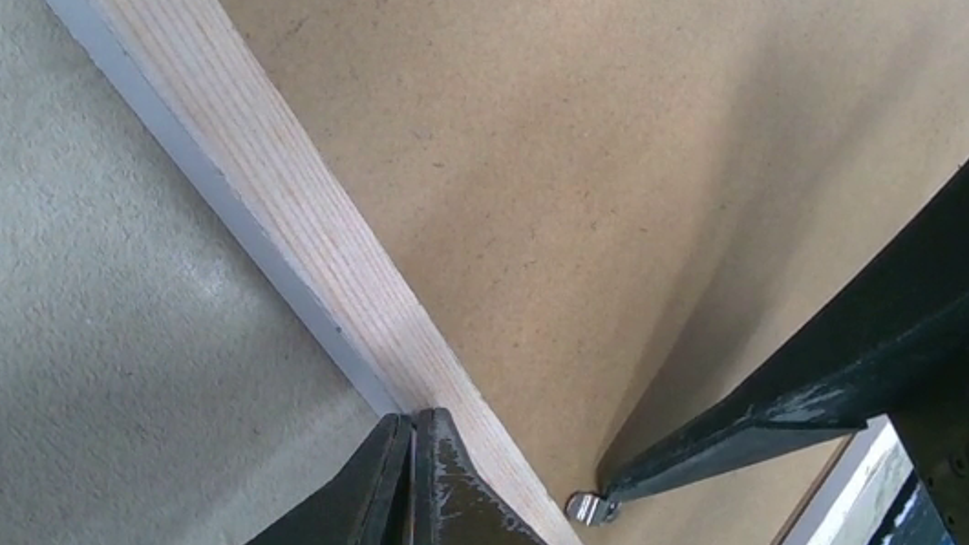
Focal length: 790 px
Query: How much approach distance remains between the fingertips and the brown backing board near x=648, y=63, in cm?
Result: 7.7 cm.
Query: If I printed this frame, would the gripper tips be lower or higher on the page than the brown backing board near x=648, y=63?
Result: Lower.
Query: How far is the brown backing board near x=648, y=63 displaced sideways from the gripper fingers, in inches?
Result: Right by 2.0 in.
